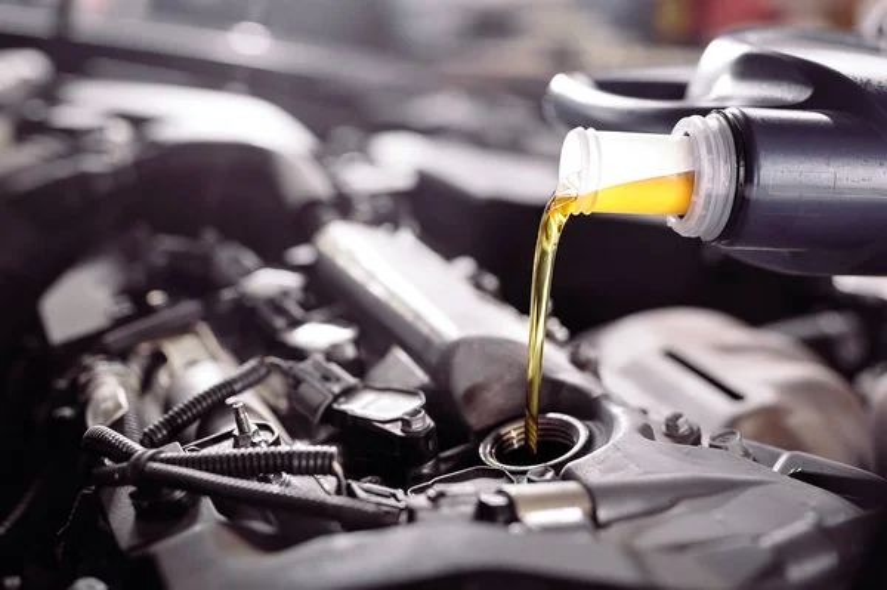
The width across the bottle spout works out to 30 mm.
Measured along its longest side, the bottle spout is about 51 mm.
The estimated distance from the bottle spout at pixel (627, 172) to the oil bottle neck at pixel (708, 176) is 31 mm.
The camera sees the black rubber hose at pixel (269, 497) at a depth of 503 mm.
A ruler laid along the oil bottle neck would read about 50 mm.
